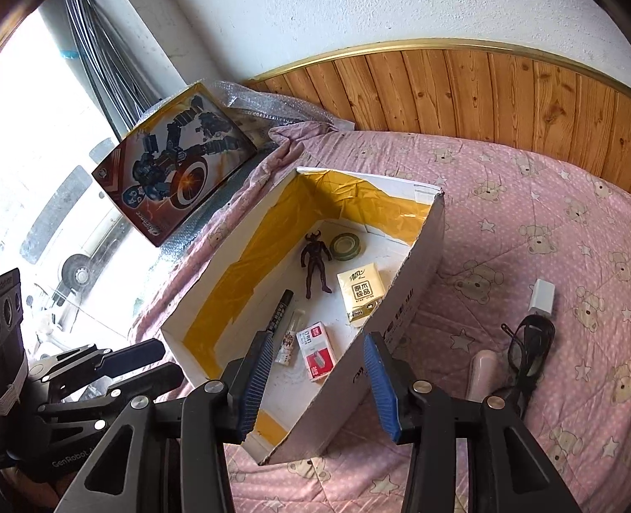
- Estimate depth: the tape roll at (348,246).
- Close to 395 mm.
- camera distance: the black marker at (281,310) less than the spot at pixel (167,310)? Return a boolean.
- true
- what is distance of the dark figurine at (313,261) to the camera
- Depth: 394 mm.
- does the small packet at (291,338) sit further than 790 mm away from the lens
Return a boolean.
- false
- How far from the camera would you say the white box at (405,305) is?
- I'd say 237 mm.
